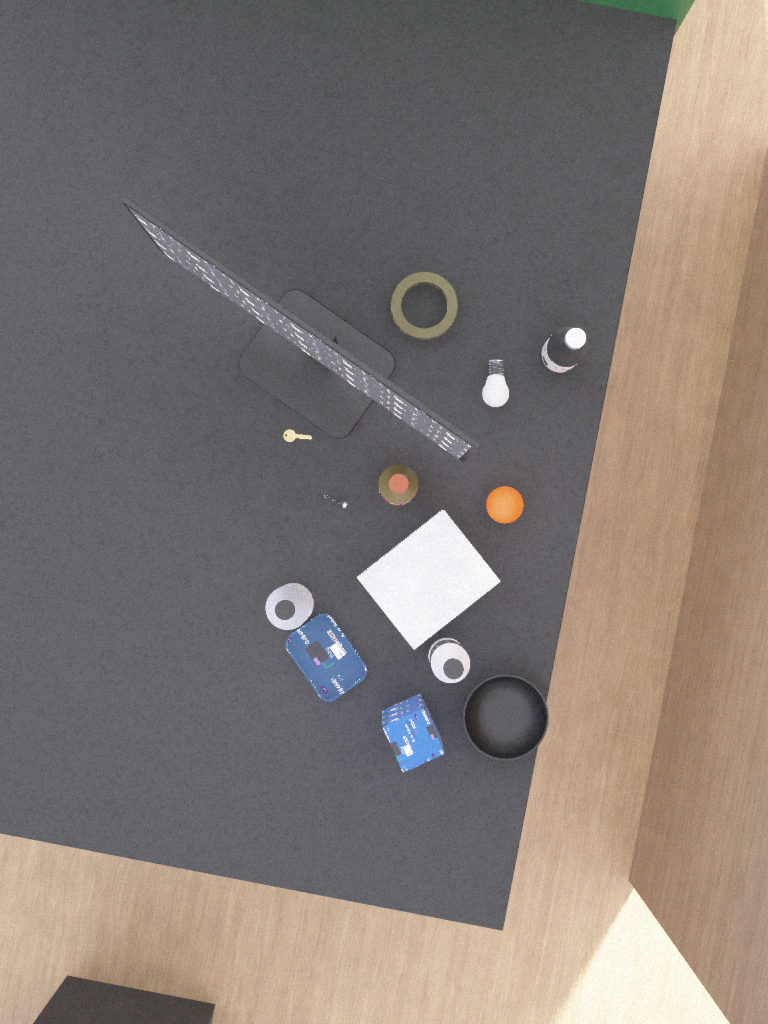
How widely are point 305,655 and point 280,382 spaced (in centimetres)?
44.7

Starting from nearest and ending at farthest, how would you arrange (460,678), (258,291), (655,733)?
(258,291) < (460,678) < (655,733)

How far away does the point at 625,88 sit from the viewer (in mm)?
2393

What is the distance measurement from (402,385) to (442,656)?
0.47 meters

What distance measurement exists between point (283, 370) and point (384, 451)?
0.693 feet

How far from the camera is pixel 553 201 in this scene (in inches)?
94.10

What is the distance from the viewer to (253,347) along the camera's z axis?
2376mm

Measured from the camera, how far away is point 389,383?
190.9 centimetres

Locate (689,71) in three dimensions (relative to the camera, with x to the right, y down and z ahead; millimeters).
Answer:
(638, -920, 3042)

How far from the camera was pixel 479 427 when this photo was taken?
93.89 inches

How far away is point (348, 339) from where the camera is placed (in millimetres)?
2377

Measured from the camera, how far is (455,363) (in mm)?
2386

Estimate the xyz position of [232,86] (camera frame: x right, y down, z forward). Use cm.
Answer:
(-24.9, -69.9, 239.3)

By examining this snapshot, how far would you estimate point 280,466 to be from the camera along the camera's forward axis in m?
2.38

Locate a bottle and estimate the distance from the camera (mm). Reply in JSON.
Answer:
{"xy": [563, 350], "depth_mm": 2211}

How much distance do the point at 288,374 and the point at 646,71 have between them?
2.531 feet

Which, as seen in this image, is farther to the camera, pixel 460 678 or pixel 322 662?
pixel 322 662
